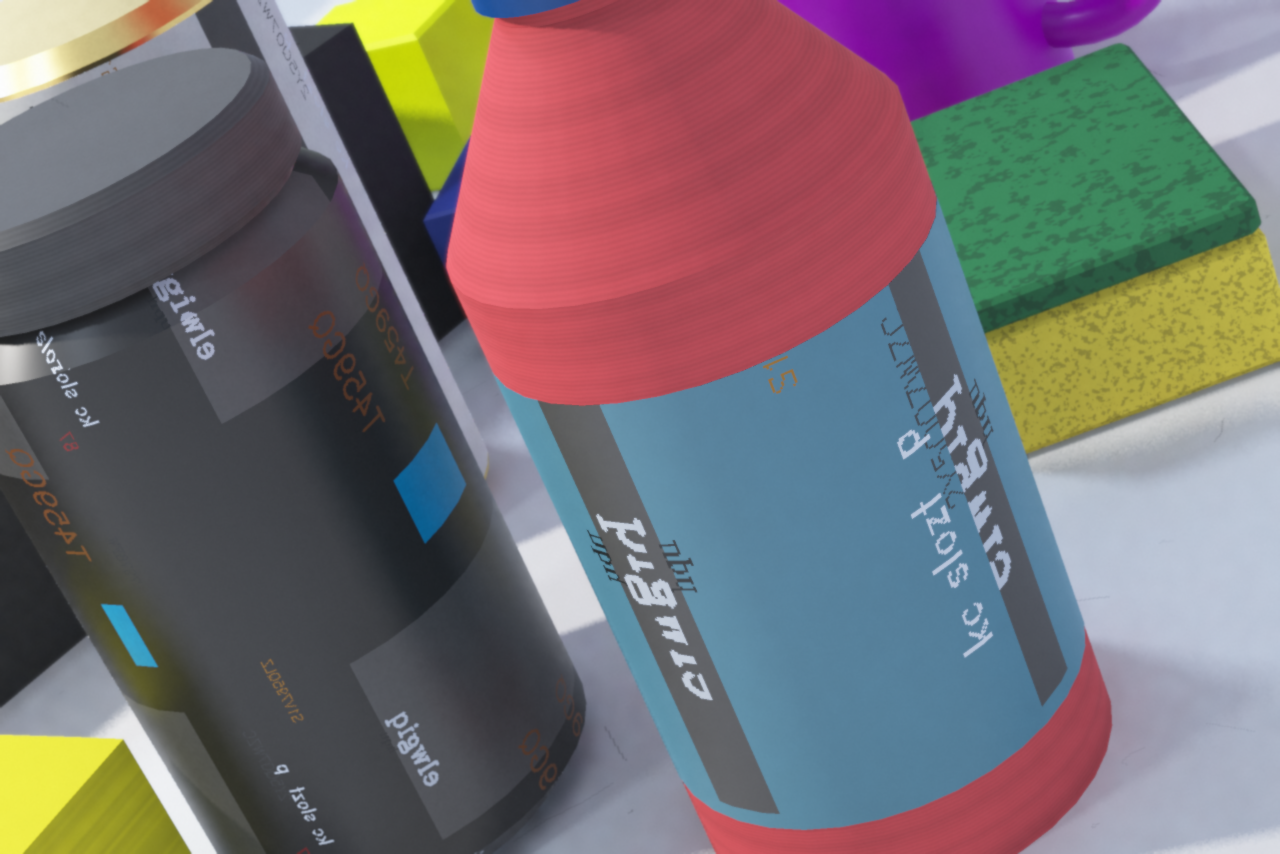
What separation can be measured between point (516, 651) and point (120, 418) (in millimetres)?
77

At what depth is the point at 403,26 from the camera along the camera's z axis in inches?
24.36

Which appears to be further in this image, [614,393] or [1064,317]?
[1064,317]

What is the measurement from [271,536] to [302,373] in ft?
0.08

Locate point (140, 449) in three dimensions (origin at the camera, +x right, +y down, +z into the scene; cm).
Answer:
(-6.9, 0.3, 32.7)

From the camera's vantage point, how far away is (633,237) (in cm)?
28.4

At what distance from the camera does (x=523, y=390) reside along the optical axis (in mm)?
305

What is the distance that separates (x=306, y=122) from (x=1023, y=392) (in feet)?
0.46

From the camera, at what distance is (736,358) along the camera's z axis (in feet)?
0.95

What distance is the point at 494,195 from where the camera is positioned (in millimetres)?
296

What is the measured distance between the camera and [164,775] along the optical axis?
43.1 centimetres

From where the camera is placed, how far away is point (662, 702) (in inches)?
12.96

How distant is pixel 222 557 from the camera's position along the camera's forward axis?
1.100ft

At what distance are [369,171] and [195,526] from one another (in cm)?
21.3

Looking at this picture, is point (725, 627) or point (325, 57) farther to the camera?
point (325, 57)

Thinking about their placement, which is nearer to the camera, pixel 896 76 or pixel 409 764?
pixel 409 764

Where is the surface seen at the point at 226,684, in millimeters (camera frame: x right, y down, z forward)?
(-61, 38, 346)

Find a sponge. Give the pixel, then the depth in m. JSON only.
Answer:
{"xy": [1100, 244], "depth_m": 0.402}
